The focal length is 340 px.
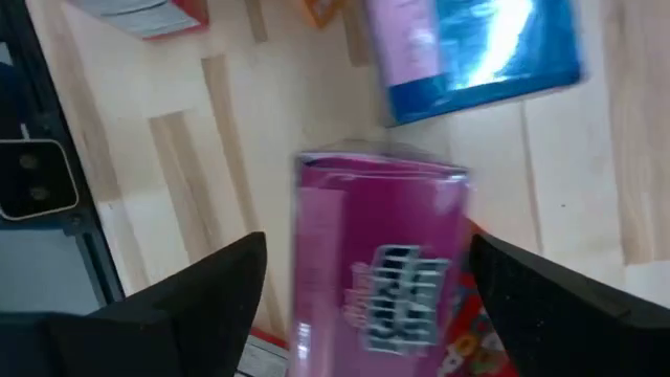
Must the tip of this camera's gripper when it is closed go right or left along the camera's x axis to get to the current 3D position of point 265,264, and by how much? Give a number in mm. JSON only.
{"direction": "left", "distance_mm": 32}

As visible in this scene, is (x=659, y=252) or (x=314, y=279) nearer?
(x=314, y=279)

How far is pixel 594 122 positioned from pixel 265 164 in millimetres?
183

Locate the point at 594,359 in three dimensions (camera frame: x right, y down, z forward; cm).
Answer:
(4.7, 3.1, 6.1)

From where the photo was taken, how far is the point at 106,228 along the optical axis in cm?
22.0

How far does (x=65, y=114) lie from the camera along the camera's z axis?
211mm

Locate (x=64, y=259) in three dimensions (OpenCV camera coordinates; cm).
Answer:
(-18.3, 4.7, 22.6)

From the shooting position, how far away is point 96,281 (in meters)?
0.227

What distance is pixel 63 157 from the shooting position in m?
0.204

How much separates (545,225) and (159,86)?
9.45 inches

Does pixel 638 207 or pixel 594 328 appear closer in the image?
pixel 594 328

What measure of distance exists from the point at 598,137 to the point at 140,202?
0.889 feet

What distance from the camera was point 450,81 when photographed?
7.6cm

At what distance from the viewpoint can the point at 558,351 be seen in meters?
0.070

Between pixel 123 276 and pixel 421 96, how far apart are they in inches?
9.14

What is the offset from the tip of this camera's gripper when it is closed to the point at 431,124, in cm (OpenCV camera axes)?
(4.3, -5.5, 8.0)

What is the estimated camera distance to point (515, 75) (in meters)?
0.076

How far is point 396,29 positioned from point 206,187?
166 mm

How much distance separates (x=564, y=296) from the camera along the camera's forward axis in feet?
0.222

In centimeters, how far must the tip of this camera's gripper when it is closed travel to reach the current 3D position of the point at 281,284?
12.1

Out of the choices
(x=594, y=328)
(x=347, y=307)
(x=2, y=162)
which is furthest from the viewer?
(x=2, y=162)

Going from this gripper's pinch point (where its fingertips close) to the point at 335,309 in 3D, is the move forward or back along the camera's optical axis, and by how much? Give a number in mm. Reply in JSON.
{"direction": "back", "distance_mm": 23}

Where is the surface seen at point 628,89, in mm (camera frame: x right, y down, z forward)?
(154, -53, 175)

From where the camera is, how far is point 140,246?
0.720 feet

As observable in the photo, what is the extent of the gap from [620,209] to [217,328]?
215mm

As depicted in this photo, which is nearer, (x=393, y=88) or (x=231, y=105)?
(x=393, y=88)

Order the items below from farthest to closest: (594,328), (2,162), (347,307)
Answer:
(2,162) > (347,307) > (594,328)
